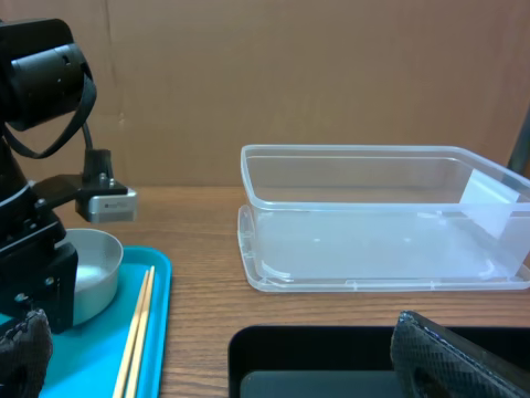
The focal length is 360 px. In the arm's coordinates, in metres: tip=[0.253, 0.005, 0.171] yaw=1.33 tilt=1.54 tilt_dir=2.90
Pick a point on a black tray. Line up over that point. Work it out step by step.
Black tray: pixel (290, 360)
Spot straight below the gripper: below the picture
Gap right in the picture ≈ 0.058 m
Gap up in the picture ≈ 0.130 m
Picture right, in the arm's axes = (cos(yaw), sin(yaw)) = (cos(1.33), sin(1.33)) = (0.238, 0.971)
Picture up, in the arm's axes = (-sin(yaw), cos(yaw)) = (-0.971, 0.238)
Move = gap right × picture right + gap up × picture up = 0.058 × (0.238, 0.971) + 0.130 × (-0.971, 0.238) = (-0.112, 0.087) m
New position = tip + move = (0.253, 0.005) + (-0.112, 0.087) = (0.141, 0.092) m
Distance to move = √((-0.112)² + 0.087²) = 0.142 m
Lined up already (within 0.02 m)? 0.142 ≥ 0.02, so no
